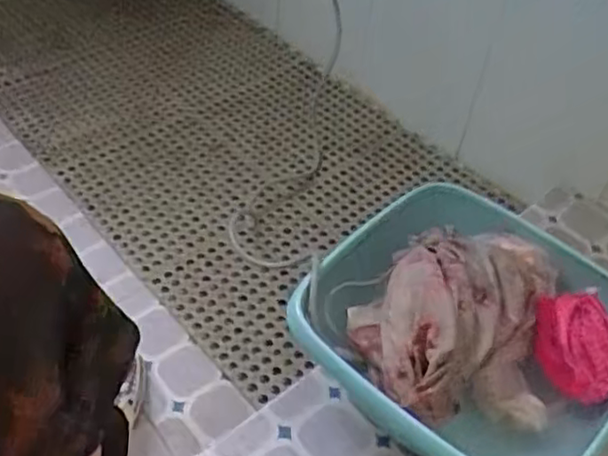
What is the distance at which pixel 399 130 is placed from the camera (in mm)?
1219

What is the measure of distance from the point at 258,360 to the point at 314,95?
57.9 centimetres

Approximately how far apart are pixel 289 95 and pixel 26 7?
2.543 feet

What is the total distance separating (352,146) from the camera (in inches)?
46.84

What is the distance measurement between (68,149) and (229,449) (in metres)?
0.692

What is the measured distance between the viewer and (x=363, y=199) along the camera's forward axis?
3.668 feet

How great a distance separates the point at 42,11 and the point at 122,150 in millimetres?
605

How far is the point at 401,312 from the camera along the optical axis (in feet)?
2.158

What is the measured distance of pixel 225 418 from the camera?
819 millimetres

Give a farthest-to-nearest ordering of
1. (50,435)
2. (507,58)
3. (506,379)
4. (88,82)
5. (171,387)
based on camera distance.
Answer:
(88,82), (507,58), (171,387), (506,379), (50,435)

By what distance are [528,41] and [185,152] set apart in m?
0.586

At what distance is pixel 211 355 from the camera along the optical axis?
2.870 feet

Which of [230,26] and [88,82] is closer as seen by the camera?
[88,82]

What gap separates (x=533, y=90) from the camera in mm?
1037

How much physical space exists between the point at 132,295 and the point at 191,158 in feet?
0.986

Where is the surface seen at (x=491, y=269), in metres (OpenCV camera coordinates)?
(0.203, 0.045, 0.714)

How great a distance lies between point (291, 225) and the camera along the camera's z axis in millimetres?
1053

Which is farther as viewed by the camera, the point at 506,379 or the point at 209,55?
the point at 209,55

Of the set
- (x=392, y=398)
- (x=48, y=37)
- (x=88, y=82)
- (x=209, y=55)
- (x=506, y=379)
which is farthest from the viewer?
(x=48, y=37)

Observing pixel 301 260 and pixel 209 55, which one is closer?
pixel 301 260

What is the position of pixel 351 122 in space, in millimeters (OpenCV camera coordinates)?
(89, -195, 1216)

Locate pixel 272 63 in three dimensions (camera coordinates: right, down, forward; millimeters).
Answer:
(-66, -337, 1343)

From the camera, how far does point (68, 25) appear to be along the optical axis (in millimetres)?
1503
